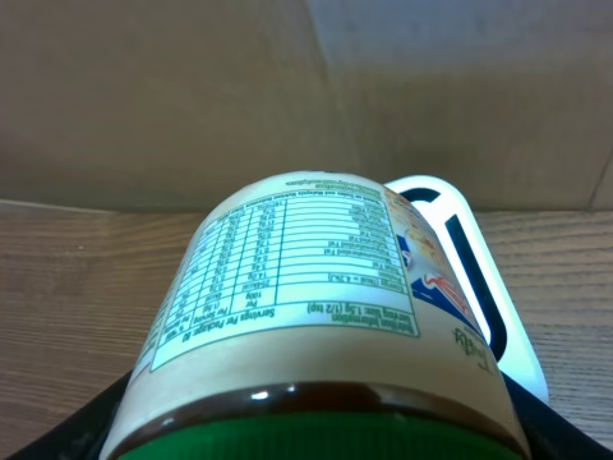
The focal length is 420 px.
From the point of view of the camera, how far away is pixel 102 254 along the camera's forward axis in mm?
376

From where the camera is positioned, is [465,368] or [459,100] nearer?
[465,368]

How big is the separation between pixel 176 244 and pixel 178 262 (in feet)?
0.06

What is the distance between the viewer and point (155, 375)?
2.64 inches

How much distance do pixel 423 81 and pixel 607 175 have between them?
0.419 ft

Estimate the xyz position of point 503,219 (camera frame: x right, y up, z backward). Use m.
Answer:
(0.133, 0.007, -0.272)

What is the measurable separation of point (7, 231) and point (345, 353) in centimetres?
48.8

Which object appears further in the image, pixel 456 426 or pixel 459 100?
pixel 459 100

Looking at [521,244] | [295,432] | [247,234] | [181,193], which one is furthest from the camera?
[181,193]

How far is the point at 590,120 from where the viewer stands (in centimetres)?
20.3

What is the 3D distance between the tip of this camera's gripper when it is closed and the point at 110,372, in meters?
0.27

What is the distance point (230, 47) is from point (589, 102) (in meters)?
0.18

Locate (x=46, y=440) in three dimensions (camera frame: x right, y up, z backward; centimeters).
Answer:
(-3.8, -3.1, -6.3)

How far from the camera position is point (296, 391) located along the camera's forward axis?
0.184 ft

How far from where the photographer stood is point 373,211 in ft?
0.29

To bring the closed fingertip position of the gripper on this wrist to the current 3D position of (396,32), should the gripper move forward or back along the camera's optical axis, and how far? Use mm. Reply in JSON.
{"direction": "forward", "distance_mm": 94}

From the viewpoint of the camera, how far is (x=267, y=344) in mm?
62

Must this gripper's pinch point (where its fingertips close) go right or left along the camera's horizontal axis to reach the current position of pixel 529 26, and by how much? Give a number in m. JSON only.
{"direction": "right", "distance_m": 0.090}

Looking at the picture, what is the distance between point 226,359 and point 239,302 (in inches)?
0.42

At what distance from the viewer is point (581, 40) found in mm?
169

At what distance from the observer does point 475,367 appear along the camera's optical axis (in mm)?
66

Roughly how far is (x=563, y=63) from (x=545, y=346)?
14.8 centimetres

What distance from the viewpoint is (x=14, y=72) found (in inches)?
11.31

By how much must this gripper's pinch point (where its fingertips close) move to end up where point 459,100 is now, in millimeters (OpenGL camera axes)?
(75, 103, -119)

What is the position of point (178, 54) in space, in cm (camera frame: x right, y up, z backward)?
(-7.2, 9.9, -23.5)

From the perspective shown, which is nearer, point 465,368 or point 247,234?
point 465,368

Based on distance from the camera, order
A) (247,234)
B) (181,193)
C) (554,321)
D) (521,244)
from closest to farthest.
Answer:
(247,234)
(554,321)
(521,244)
(181,193)
